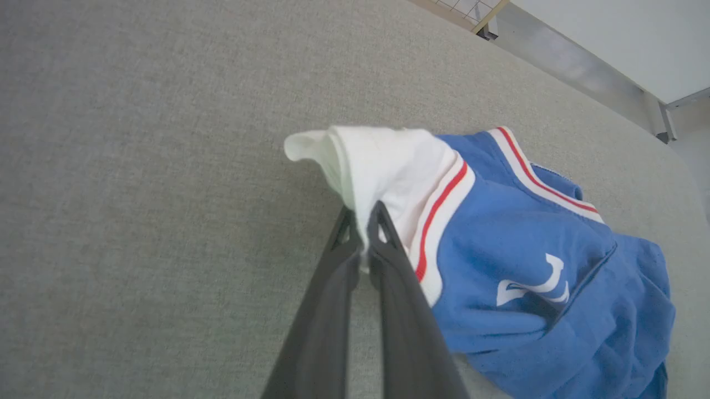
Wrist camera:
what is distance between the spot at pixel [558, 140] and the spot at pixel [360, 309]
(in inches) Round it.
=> about 12 in
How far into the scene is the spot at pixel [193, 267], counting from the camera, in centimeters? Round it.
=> about 15 cm
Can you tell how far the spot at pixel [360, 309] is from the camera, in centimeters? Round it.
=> about 17 cm
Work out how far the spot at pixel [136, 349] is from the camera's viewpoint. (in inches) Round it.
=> about 5 in
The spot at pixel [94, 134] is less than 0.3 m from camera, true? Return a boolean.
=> true
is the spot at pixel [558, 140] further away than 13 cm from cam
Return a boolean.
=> true
